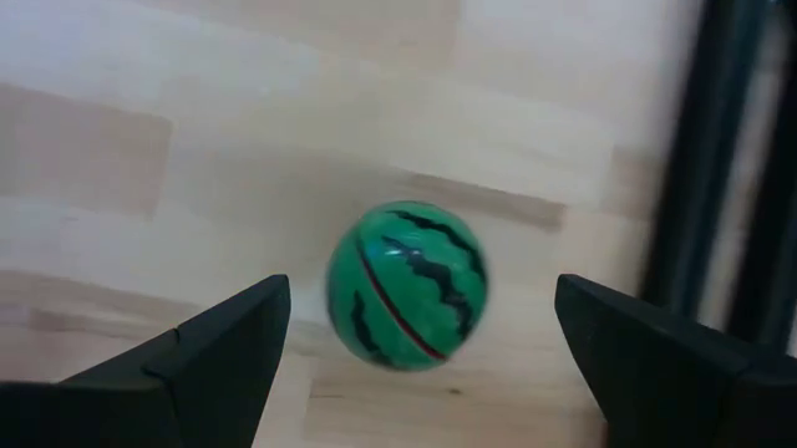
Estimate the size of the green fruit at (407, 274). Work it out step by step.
Physical span ≈ 5.7 cm
Edge pixels: (407, 202), (407, 368)
Span in the image = 368 - 202 = 166 px
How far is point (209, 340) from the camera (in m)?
0.07
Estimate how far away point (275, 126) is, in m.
0.17
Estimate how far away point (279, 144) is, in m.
0.17
